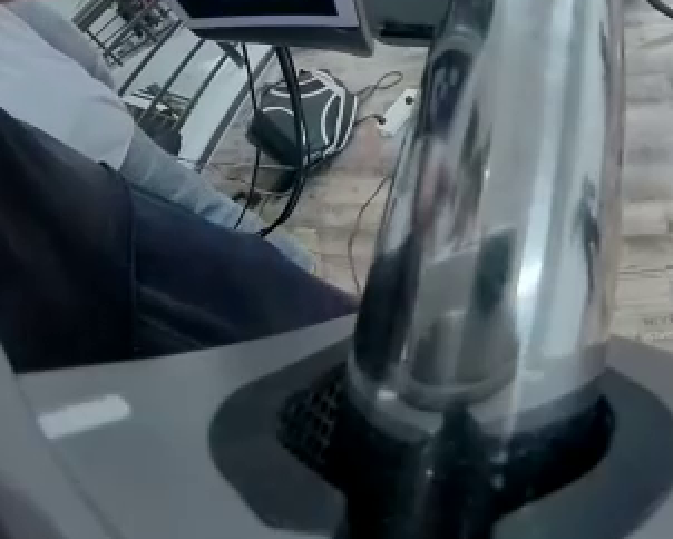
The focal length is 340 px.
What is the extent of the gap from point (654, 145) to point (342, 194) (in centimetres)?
105.6

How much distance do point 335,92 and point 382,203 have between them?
0.546 meters

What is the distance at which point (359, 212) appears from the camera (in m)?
1.158

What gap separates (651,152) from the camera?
63.4 centimetres

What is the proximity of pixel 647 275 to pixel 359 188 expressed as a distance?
3.080 feet

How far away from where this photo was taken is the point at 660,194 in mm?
609

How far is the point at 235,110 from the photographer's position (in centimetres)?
188.4

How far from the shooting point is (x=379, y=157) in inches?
46.61

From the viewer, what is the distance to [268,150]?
4.224 feet

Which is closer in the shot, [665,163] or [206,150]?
[665,163]

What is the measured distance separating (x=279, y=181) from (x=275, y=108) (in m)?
0.313

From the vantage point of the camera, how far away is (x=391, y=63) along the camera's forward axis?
1.328 metres

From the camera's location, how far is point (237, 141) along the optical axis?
1738 millimetres

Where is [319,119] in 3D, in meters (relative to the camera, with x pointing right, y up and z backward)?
(-0.088, 0.564, -1.248)

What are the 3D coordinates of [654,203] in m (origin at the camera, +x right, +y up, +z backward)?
(0.806, 0.112, -0.619)

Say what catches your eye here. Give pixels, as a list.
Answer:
- tube (500, 150)
